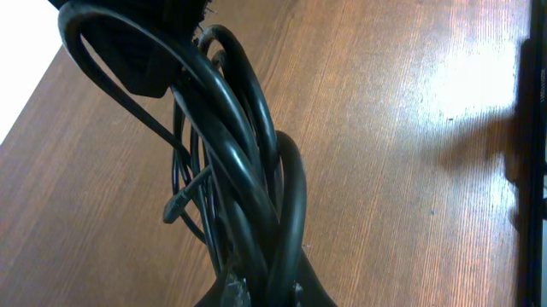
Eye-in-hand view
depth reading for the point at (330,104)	374 millimeters
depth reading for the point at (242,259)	76 millimeters
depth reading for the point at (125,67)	102 millimeters
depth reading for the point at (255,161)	85 millimeters
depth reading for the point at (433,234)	301 millimeters
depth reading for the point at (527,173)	304 millimeters
